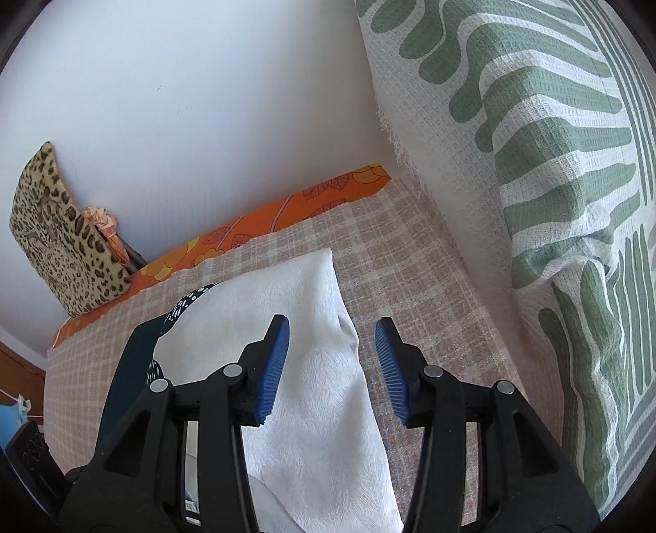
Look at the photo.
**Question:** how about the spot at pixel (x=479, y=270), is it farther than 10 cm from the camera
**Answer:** Yes.

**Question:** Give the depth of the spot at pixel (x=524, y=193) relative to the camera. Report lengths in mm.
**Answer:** Roughly 140 mm from the viewpoint.

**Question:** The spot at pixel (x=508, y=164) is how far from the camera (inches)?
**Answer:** The spot at pixel (x=508, y=164) sits about 5.9 in away.

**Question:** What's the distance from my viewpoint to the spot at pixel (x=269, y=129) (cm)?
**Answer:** Around 35.2 cm.

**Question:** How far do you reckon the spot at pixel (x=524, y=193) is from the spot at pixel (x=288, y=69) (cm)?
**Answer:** My estimate is 34.0 cm.

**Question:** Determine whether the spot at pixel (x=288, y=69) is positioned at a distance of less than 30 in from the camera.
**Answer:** Yes.

